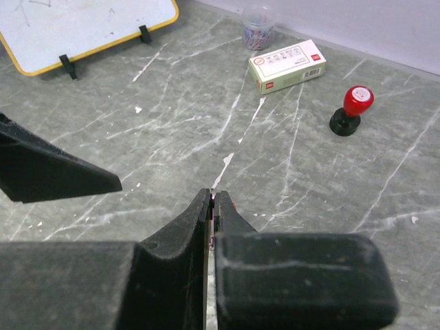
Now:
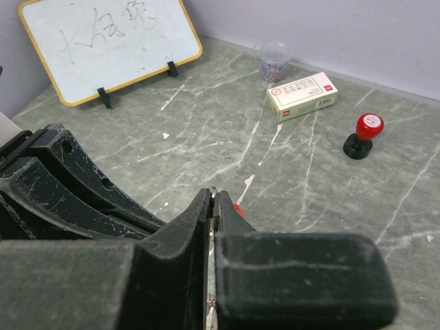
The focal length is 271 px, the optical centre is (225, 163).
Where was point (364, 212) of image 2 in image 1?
[349, 193]
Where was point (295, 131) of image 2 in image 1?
[278, 105]
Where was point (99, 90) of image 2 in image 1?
[61, 58]
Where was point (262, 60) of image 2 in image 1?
[244, 26]
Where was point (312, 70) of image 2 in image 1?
[299, 37]
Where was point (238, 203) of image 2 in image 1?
[216, 183]
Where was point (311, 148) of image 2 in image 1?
[295, 123]
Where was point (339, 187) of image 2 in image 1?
[324, 166]
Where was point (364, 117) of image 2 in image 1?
[353, 91]
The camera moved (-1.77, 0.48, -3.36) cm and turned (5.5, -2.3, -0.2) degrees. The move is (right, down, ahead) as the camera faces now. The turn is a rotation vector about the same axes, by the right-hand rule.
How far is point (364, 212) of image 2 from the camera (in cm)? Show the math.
Same point in image 1: (349, 193)
Lens distortion: small
With the camera's turn undone = (349, 193) rotated by (-5.5, 2.3, 0.2) degrees = (364, 221)
Shift in y = 221 − 212 = 9 px, too small to triangulate
Estimated depth ≈ 39.4 cm
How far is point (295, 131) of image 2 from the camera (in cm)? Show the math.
Same point in image 1: (278, 105)
Lens distortion: small
With the camera's turn undone = (278, 105) rotated by (-5.5, 2.3, 0.2) degrees = (289, 132)
Shift in x = 289 − 295 = -6 px, too small to triangulate
Estimated depth ≈ 47.8 cm
